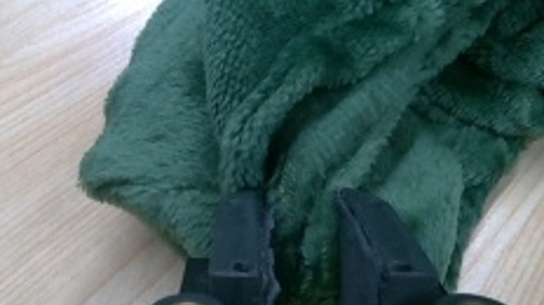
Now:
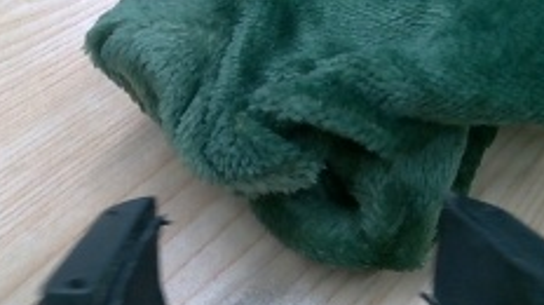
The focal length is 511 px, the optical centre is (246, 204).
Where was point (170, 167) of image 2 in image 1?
[146, 254]
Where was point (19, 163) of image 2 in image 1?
out of view
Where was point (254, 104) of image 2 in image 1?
moved
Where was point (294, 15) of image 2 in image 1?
moved
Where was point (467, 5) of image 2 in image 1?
moved
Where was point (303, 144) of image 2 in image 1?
moved
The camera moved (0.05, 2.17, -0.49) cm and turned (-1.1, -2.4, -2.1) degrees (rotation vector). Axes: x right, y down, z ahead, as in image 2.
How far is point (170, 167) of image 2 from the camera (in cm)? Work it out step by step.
In image 1: (146, 254)
Lens distortion: small
Without the rotation = (146, 254) rotated by (1.1, 2.4, 2.1) degrees = (167, 241)
Shift in y = 241 - 167 = 74 px
Pixels from centre = 241 - 204 = 37 px
Depth = (focal length * move down - pixels from centre * move ahead) / shift = (511 * 2.17 - 37 * (-0.49)) / 74 = (1108.87 - (-18.13)) / 74 = 1127 / 74 = 15.2 cm
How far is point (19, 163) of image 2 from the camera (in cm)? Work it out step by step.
In image 1: out of view, so can't triangulate
Estimated depth ~ 16.6 cm
